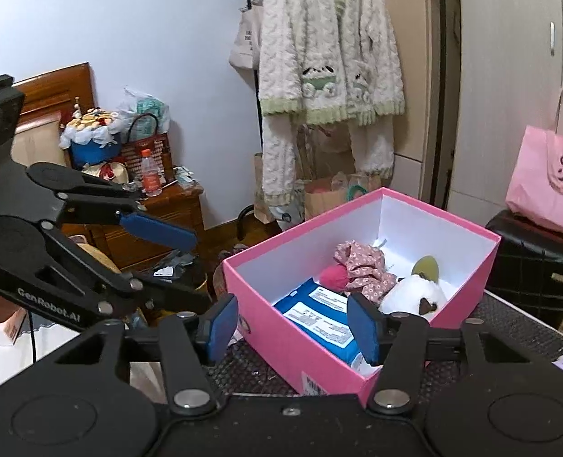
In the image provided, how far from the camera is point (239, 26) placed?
1370 mm

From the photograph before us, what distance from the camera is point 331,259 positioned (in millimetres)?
480

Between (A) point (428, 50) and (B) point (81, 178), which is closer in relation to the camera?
(B) point (81, 178)

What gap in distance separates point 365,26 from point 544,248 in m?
0.927

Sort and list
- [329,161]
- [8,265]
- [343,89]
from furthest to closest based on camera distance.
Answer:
[329,161], [343,89], [8,265]

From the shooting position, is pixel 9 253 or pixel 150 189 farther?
pixel 150 189

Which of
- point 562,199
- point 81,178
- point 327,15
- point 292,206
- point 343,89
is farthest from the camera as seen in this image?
point 292,206

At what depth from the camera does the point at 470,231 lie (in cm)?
39.9

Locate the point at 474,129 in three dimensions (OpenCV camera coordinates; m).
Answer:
(0.636, -0.327, 0.953)

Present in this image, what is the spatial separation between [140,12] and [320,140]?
3.359 feet

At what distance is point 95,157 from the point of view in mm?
1091

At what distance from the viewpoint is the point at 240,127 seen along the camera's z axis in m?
1.633

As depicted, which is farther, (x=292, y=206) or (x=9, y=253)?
(x=292, y=206)

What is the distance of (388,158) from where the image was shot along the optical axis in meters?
1.344

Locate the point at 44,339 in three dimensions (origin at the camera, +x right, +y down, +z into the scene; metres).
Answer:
(-0.597, 0.280, 0.665)

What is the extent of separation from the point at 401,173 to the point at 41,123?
147.5 cm

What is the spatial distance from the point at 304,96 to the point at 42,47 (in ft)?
3.511

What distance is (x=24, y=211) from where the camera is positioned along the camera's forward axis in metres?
0.155

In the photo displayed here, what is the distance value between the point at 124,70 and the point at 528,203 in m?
1.546

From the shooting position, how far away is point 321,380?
27.0cm

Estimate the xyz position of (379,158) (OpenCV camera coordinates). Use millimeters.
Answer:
(404, -290, 1334)

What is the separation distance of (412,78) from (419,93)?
65 mm

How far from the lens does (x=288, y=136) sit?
3.629ft
